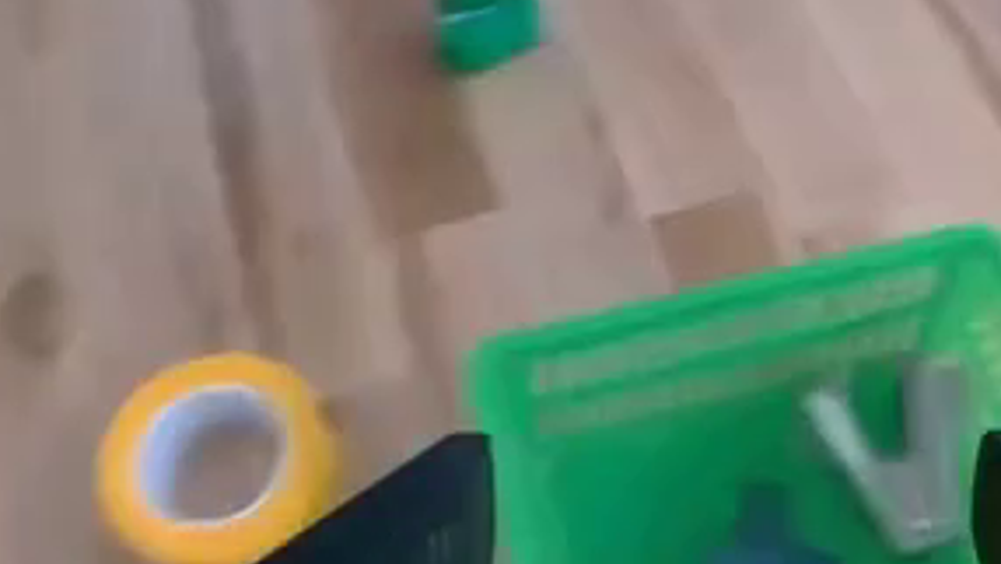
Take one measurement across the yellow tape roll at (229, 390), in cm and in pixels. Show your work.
True size ≈ 6.2 cm
Edge pixels: (110, 528), (312, 402)
Apparent size = √((312 - 110)² + (528 - 402)²) = 238 px
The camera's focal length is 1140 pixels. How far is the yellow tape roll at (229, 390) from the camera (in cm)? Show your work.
Depth = focal length × true size / apparent size = 1140 × 6.2 / 238 = 29.7 cm
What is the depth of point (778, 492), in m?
0.335
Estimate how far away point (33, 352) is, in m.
0.353
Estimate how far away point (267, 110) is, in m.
0.401
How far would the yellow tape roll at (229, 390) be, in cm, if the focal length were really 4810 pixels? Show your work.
Depth = focal length × true size / apparent size = 4810 × 6.2 / 238 = 125.3 cm
